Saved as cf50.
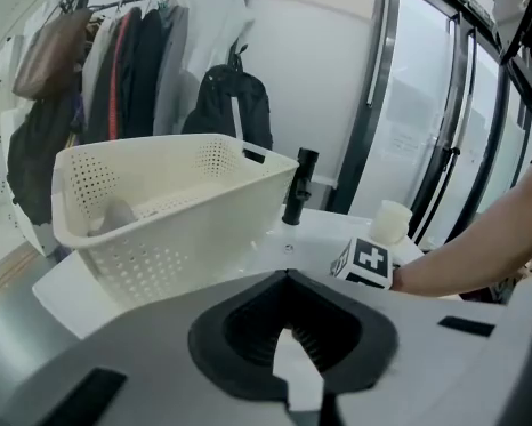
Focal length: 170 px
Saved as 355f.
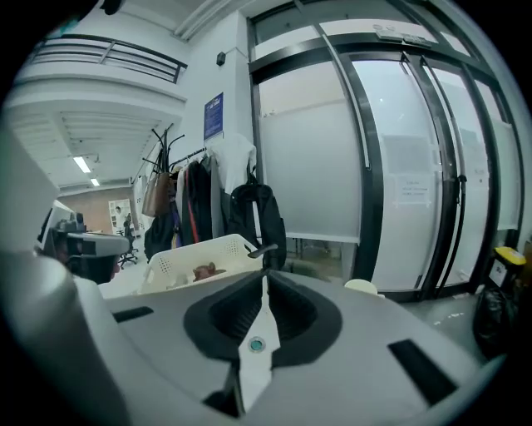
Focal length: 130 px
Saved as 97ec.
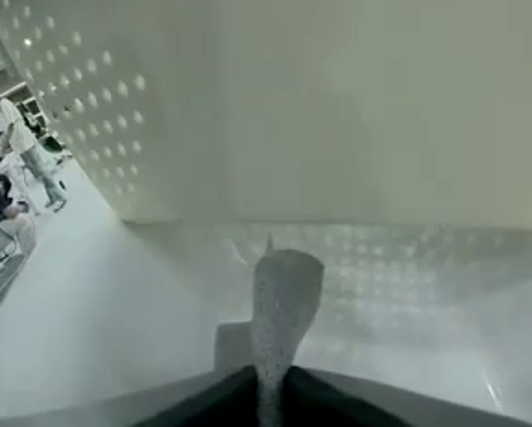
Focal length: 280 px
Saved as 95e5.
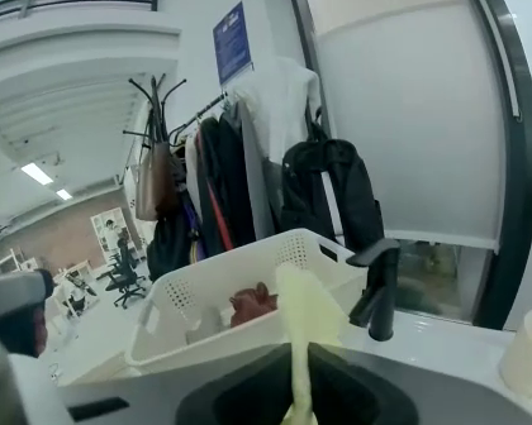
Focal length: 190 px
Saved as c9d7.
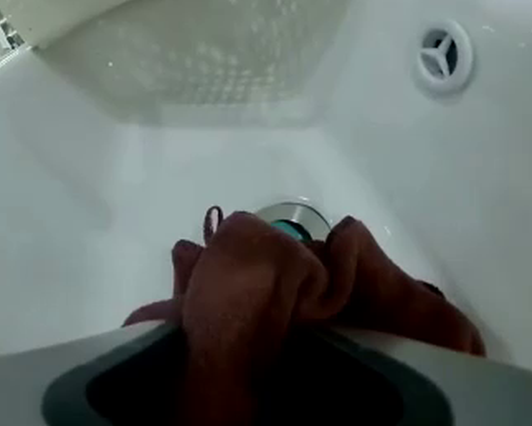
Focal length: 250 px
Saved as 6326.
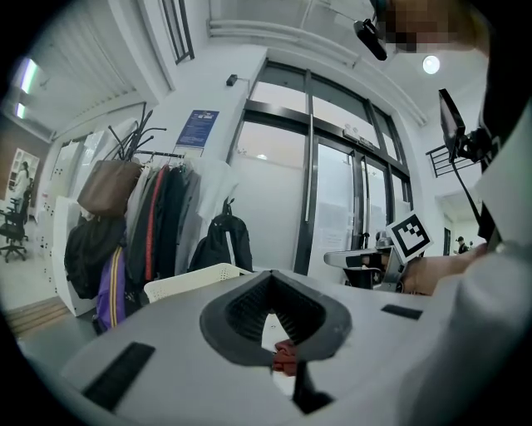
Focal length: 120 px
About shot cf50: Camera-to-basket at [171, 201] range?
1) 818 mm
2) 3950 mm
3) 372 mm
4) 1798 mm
3
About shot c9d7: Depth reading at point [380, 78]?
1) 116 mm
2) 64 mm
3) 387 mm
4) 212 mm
1
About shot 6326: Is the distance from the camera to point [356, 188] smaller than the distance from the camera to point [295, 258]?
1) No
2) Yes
1
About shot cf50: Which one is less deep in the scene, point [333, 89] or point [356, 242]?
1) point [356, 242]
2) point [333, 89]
1
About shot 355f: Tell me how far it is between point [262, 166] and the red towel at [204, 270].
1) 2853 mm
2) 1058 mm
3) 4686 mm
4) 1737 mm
2
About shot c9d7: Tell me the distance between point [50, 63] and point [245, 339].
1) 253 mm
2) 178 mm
1
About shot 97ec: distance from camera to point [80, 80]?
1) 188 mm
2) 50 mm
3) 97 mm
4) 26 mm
3
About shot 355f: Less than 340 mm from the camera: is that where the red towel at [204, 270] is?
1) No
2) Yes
1
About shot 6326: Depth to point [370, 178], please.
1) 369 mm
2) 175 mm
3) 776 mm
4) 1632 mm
4
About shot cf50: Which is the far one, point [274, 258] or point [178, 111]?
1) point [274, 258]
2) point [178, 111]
2
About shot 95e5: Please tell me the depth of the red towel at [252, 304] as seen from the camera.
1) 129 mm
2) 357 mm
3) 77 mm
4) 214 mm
2
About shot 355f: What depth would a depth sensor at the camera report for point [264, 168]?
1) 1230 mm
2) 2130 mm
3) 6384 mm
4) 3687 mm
1
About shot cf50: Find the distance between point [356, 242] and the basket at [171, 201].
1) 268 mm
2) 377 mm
2
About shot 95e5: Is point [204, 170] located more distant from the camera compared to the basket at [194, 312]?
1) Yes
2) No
1
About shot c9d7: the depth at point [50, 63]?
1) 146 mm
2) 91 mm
1
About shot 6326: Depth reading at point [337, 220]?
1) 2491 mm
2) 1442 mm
2
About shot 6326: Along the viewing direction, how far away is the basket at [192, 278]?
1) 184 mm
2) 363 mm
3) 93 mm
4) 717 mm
2
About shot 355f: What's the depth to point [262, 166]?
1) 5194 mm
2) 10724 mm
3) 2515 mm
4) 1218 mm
4
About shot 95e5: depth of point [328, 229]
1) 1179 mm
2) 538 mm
2
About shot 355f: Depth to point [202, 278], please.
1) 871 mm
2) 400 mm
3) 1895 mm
2
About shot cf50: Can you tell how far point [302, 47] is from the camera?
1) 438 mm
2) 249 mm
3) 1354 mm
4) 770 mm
4
